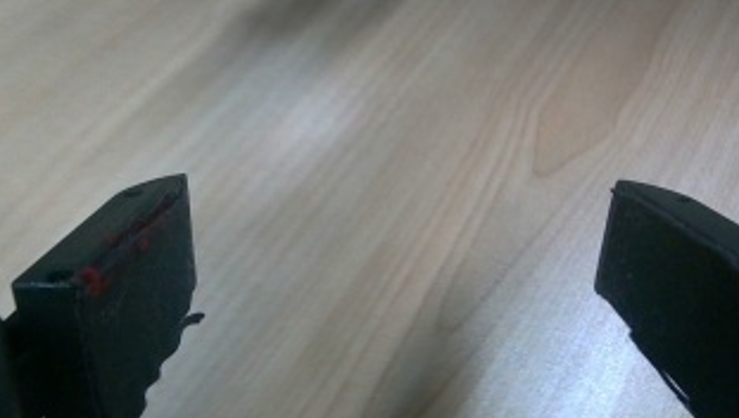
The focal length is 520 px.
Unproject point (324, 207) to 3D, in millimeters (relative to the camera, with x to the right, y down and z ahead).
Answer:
(-14, 0, 158)

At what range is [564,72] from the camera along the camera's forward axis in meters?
0.182

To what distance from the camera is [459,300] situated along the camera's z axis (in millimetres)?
147

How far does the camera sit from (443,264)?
15.1cm

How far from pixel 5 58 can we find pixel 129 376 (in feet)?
0.531

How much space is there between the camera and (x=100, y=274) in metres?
0.065

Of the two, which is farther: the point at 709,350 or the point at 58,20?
the point at 58,20

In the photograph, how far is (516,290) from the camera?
14.9 cm

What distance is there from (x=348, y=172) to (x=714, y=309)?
0.107 m

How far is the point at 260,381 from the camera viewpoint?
0.136m

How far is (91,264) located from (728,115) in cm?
19.7

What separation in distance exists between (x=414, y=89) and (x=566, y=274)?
77 millimetres

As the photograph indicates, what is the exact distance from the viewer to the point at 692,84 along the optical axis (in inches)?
7.15

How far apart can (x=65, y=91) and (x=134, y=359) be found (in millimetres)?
136

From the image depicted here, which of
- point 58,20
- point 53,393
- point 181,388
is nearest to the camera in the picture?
point 53,393

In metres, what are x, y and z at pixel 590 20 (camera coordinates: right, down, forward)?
(0.082, -0.071, 0.192)

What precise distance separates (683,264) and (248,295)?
10.6 centimetres

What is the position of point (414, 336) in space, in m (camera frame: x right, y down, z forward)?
(0.012, 0.035, 0.143)

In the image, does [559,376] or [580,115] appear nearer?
[559,376]

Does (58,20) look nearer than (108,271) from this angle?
No

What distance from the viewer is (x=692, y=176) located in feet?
0.546

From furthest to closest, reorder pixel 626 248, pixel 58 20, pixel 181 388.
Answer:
pixel 58 20, pixel 181 388, pixel 626 248

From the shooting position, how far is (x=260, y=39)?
0.603 ft
